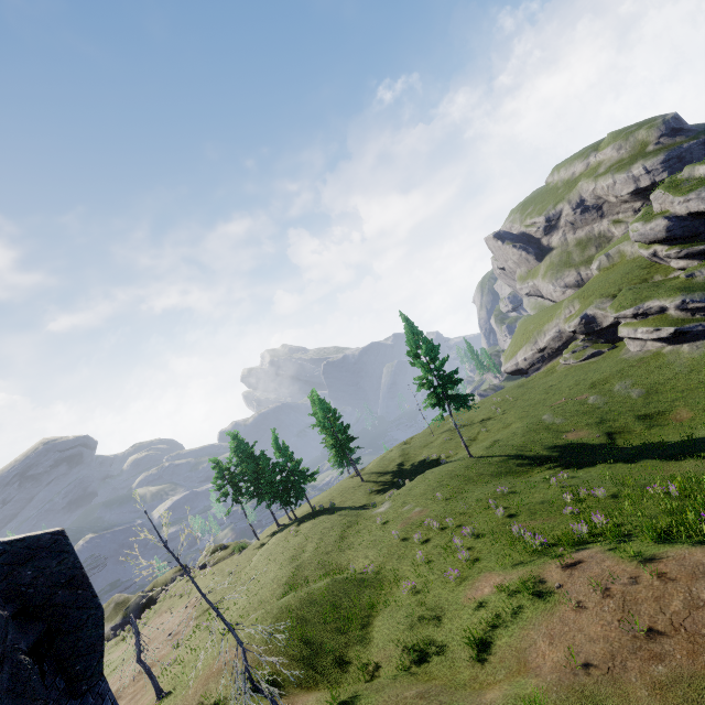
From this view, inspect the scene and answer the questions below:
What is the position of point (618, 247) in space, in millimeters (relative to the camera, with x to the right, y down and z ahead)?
(39786, -15733, 52719)

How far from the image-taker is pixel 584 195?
63625 millimetres

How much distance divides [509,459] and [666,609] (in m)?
20.8

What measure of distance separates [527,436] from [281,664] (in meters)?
27.5

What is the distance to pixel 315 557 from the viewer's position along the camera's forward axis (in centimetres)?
2705

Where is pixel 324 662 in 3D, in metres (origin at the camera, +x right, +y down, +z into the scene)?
(-1.22, 13.48, 15.33)

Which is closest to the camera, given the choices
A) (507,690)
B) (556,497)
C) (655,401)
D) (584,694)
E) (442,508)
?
(584,694)

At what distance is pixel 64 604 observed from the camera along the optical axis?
172 inches

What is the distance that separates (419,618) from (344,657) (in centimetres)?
369

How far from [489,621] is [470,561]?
187 inches

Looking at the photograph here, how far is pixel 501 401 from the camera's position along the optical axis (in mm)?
47750

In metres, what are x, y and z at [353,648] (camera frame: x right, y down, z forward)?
(0.02, 13.24, 15.78)

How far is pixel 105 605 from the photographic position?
175ft

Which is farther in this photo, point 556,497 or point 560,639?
point 556,497

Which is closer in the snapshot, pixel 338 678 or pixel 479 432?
pixel 338 678

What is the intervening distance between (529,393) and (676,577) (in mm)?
36832

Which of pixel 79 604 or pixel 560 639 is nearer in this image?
pixel 79 604

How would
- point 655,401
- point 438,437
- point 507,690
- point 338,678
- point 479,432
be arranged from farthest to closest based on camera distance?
point 438,437, point 479,432, point 655,401, point 338,678, point 507,690

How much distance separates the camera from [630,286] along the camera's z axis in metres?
42.2

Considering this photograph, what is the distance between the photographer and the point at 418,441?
51719mm

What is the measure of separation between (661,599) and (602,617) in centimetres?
172

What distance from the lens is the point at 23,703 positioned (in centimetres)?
268

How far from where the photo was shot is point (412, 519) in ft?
84.2
